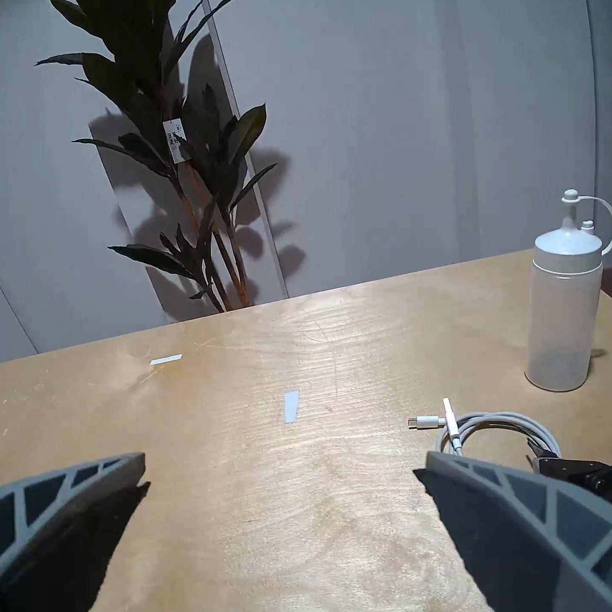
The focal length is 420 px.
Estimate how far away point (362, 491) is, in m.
0.304
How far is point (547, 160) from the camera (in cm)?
143.2
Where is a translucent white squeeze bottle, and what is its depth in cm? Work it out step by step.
Location: (563, 317)
Endpoints: (531, 283), (599, 298)
Size in pixels = √((599 − 531)² + (298 − 283)²) = 70 px
Actual size ≈ 5.2 cm
Distance = focal length × actual size / size in pixels = 420 × 5.2 / 70 = 31.2 cm
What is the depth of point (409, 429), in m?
0.344
